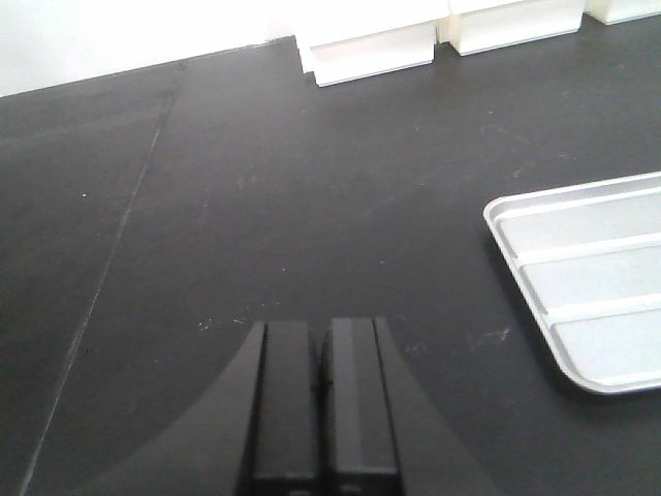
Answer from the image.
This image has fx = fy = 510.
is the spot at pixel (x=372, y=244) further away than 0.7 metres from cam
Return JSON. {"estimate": false}
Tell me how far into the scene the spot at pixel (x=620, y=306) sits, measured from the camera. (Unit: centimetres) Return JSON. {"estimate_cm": 26.4}
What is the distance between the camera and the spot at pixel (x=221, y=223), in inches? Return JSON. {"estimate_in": 15.6}
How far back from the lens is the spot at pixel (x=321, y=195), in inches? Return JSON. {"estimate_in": 15.7}
